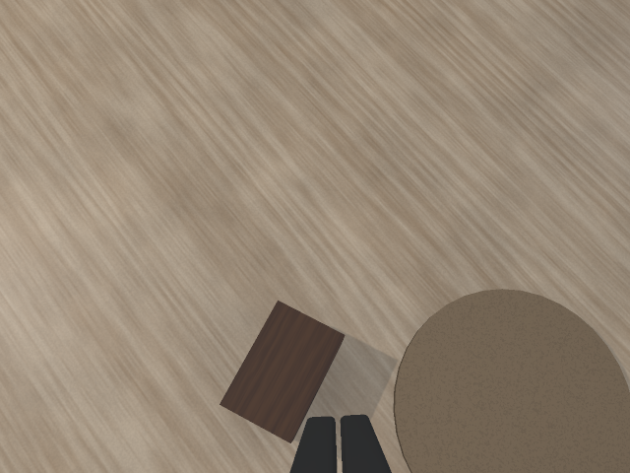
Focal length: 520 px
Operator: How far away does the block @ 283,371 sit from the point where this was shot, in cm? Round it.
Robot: Close to 18 cm.
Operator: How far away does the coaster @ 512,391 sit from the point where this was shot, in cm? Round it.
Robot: Close to 19 cm.
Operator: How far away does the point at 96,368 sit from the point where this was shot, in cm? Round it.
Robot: Close to 20 cm.
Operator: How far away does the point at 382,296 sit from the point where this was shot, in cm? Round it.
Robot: Close to 21 cm.
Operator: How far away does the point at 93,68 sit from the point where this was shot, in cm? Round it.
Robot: Close to 24 cm.
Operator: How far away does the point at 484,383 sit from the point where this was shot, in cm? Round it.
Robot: Close to 20 cm.
